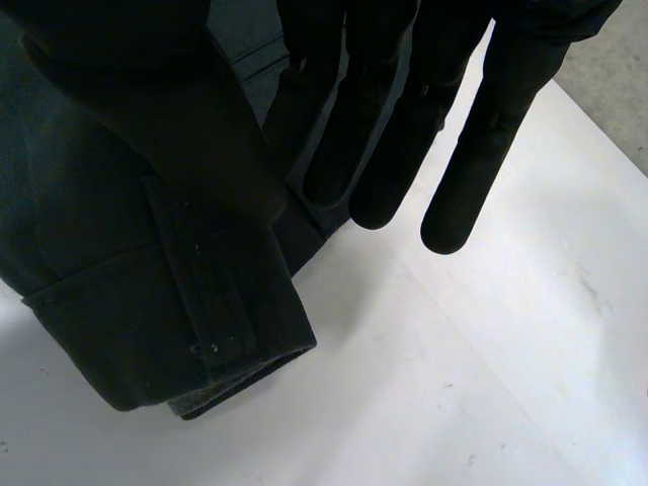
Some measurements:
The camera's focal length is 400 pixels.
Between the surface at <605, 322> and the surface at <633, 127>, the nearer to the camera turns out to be the surface at <605, 322>.
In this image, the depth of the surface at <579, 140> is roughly 20 inches.
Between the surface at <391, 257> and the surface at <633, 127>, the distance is 22 inches.
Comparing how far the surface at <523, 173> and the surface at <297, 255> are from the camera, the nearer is the surface at <297, 255>.
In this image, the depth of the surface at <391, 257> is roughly 9 inches.
